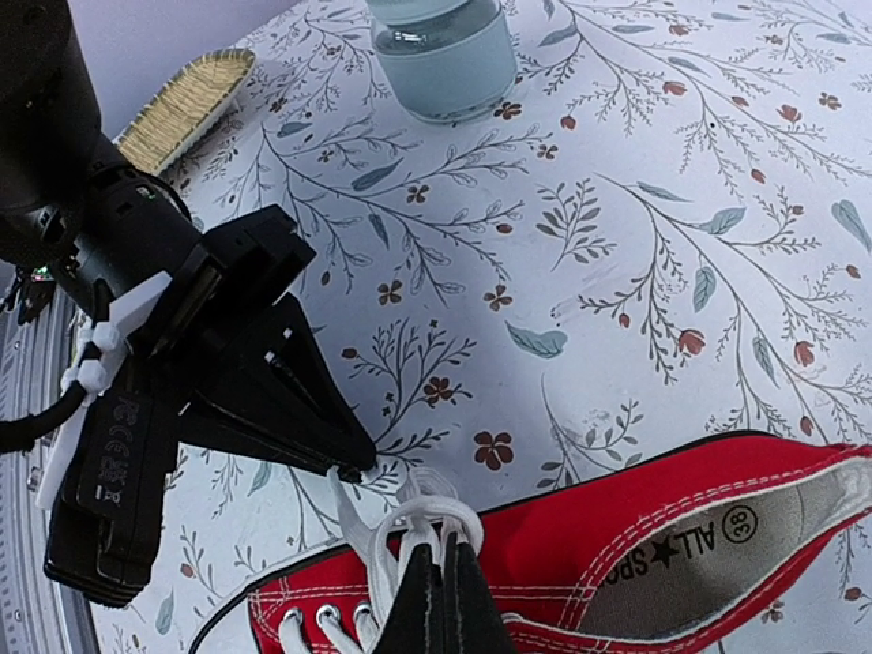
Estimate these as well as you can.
Laterally, the shoe at column 651, row 557 lies away from the gripper tips by 70 mm right.
The Euclidean distance from the gripper fingertips to the pale teal jar is 231 mm.
Along the gripper's pointing direction, the shoe at column 651, row 557 lies ahead of the fingertips by 22 mm.
Seen from the wrist camera, the shoe at column 651, row 557 sits off the gripper axis vertically, at 38 mm down.
